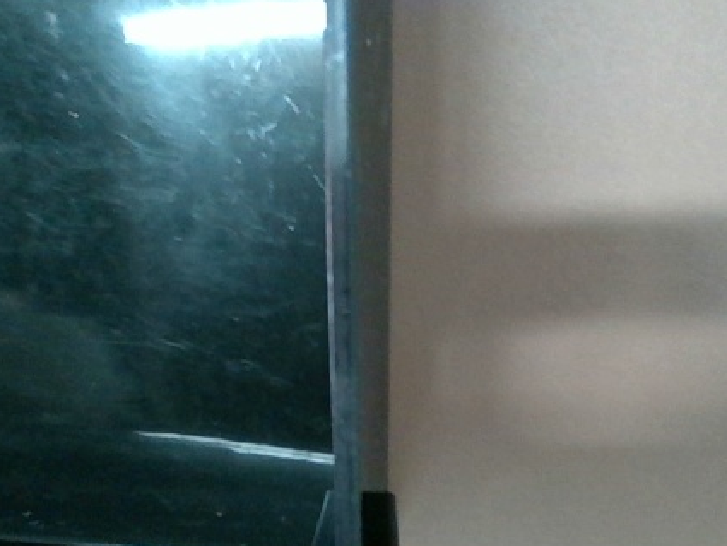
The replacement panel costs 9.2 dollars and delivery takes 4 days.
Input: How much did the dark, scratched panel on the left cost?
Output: Can't tell from the photo.
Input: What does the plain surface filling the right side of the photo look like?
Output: It is a smooth beige surface with soft, blurry shadows across it.
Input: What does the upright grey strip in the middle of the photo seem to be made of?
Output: It seems to be made of metal.
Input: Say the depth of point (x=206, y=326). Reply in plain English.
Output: The z-distance from the camera to point (x=206, y=326) is 20.8 centimetres.
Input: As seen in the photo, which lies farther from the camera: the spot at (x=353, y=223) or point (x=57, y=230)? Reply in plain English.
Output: Out of the spot at (x=353, y=223) and point (x=57, y=230), the one further from the camera is point (x=57, y=230).
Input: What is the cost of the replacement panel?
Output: 9.2 dollars
